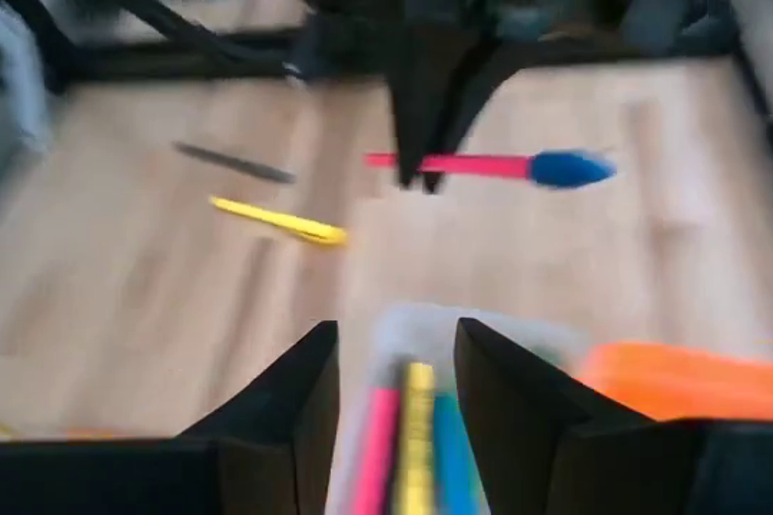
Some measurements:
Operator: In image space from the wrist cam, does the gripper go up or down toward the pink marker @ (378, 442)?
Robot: down
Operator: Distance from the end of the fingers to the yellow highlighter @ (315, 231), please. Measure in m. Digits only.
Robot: 0.291
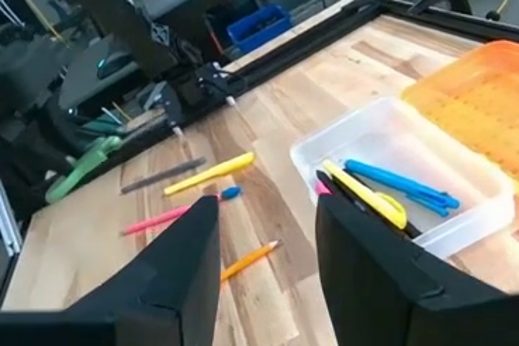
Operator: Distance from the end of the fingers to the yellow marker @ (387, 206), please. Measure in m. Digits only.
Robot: 0.322
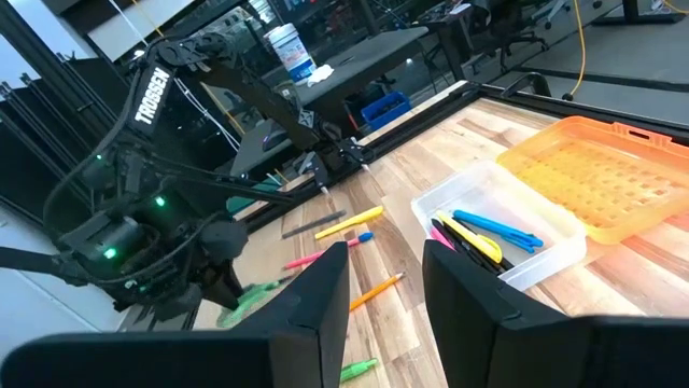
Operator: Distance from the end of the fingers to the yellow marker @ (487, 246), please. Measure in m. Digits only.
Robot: 0.322
